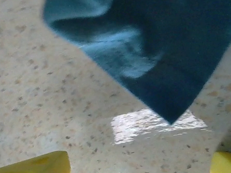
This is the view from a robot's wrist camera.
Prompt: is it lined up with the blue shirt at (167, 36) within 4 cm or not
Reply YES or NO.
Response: NO

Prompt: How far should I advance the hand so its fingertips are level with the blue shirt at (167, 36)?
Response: ~6 mm

